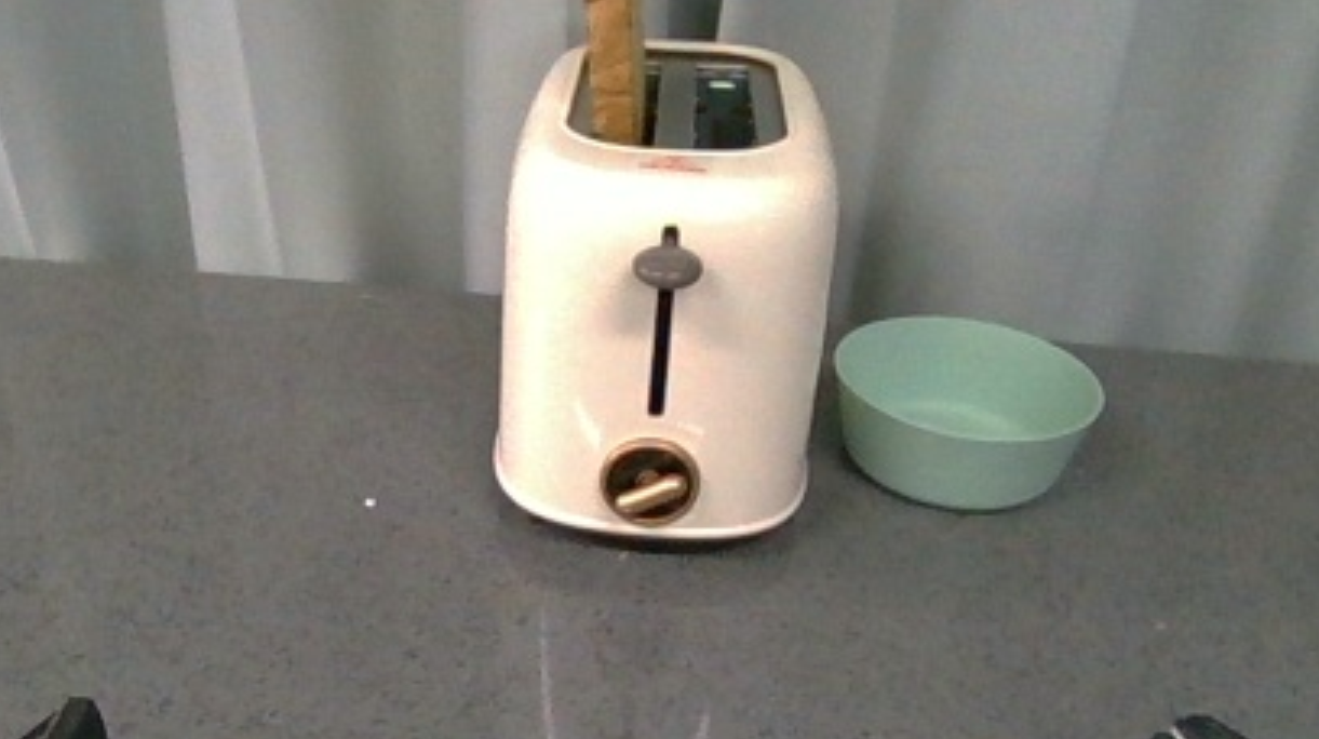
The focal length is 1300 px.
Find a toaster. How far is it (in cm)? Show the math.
Pixel: (665, 260)
Opposite edges: (508, 274), (824, 305)
Apparent span = √((824 - 508)² + (305 - 274)²) = 318 px
True span ≈ 12.0 cm
Depth = focal length · true span / apparent span = 1300 · 12.0 / 318 = 49.1 cm
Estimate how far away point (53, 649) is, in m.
0.492
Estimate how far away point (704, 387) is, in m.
0.490
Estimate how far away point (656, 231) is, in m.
0.463
